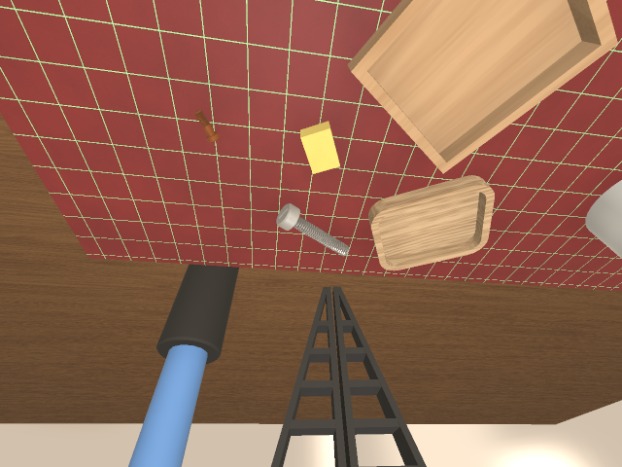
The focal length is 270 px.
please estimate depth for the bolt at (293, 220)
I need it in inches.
about 9.3 in
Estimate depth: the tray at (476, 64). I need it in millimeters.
about 176 mm
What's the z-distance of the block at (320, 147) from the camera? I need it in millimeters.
about 199 mm
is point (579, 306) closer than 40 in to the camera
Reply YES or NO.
NO
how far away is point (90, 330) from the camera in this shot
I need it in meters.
about 2.003 m
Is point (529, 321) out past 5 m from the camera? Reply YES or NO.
NO
